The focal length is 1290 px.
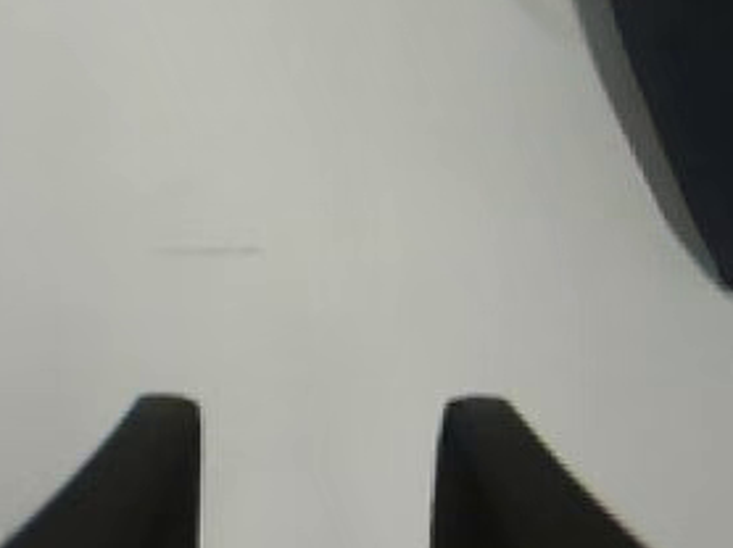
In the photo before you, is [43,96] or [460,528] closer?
[460,528]

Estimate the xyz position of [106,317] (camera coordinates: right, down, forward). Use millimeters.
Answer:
(-82, 14, 408)

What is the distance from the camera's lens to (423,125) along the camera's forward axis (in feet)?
1.504

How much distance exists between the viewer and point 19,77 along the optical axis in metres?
0.451

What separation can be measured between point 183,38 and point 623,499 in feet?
0.743

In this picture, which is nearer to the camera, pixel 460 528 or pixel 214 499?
pixel 460 528

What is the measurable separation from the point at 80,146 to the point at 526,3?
17.6 cm

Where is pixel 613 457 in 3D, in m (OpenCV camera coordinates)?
(0.074, 0.055, 0.398)

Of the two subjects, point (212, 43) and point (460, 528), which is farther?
point (212, 43)

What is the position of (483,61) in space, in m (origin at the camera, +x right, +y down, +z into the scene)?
(0.043, -0.078, 0.474)

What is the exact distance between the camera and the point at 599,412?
40.7 centimetres

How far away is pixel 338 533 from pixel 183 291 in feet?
0.310

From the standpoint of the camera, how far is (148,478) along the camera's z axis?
0.097 meters

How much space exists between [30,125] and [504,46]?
174 millimetres

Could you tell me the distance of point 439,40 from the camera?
47.9cm

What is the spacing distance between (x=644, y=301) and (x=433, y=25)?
134 mm

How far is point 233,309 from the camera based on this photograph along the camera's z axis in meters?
0.416

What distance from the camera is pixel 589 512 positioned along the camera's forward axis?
0.320 ft

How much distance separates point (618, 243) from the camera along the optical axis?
0.437m

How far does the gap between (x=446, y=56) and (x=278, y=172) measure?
0.265 feet

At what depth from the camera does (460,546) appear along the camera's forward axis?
108mm
